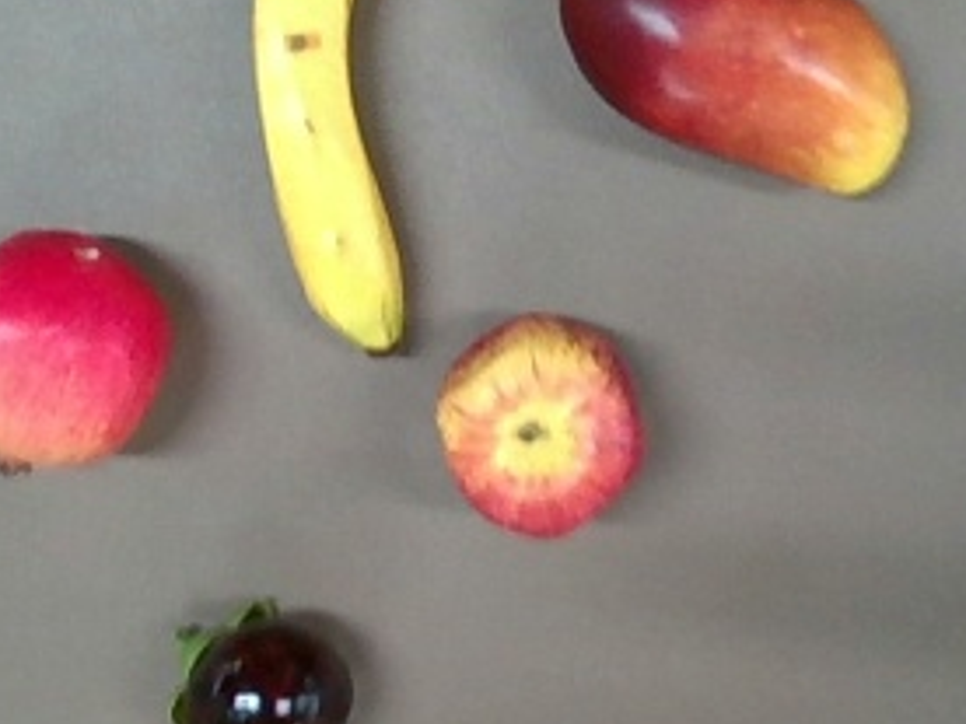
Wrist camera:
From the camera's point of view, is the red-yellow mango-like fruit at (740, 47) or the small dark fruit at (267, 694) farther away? small dark fruit
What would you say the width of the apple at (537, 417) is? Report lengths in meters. 0.066
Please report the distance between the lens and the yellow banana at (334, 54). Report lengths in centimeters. 44.1
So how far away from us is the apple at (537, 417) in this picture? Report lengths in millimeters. 435
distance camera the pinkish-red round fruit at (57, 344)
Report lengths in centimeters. 43.4
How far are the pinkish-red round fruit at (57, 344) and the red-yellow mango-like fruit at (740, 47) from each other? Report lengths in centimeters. 23.4
